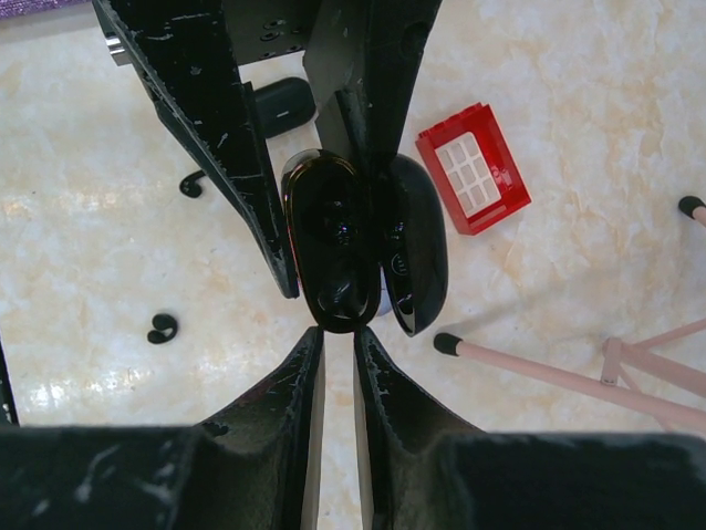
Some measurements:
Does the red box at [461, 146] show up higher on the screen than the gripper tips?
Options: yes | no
yes
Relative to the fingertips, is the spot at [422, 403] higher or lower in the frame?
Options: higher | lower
lower
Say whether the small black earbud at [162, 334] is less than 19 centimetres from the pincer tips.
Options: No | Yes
No
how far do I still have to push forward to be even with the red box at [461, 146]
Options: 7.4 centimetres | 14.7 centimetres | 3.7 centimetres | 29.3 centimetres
29.3 centimetres
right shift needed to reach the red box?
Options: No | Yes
Yes
